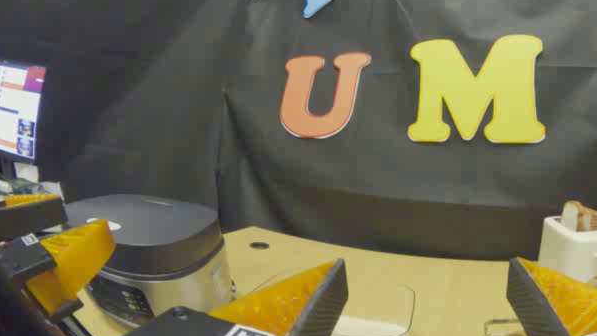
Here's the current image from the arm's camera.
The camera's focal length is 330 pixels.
1. Can you measure the toaster at (582, 245) to the black cloth wall at (489, 195)? (Unit: cm)
30.9
2. How far does the camera sit from the surface at (428, 182)? (Unit: cm)
78.1
3. How far is the black cloth wall at (489, 195) from where the picture was taken? (Unit: cm)
67.8
4. Say whether the toaster at (582, 245) sits closer to the lens than the surface at (471, 217) does.
yes
